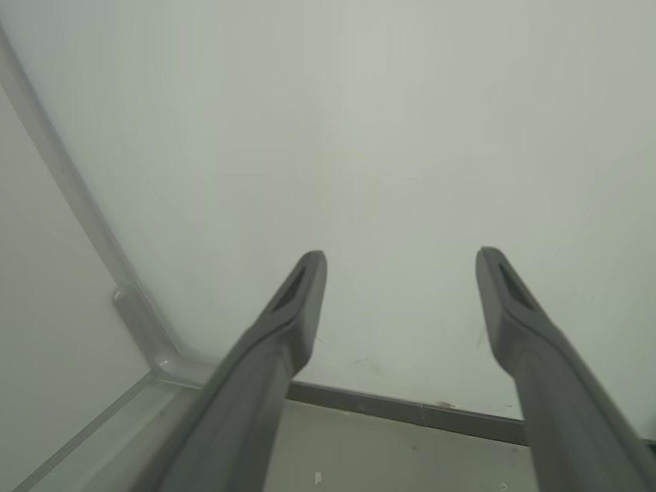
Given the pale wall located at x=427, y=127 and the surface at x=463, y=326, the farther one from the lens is the surface at x=463, y=326.
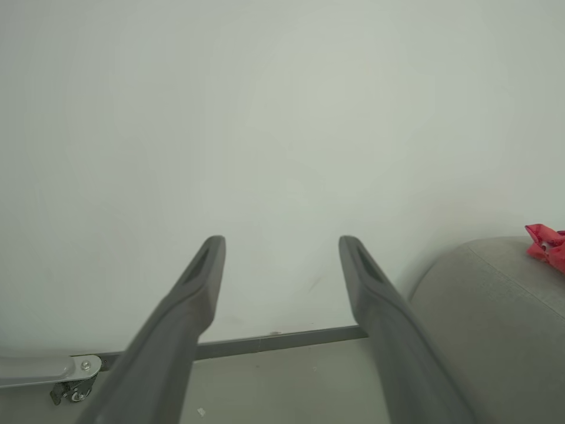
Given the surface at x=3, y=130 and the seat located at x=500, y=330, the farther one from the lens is the seat located at x=500, y=330.
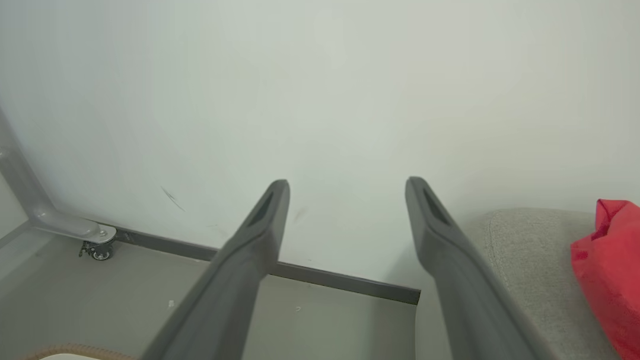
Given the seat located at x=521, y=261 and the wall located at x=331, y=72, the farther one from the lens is the wall.
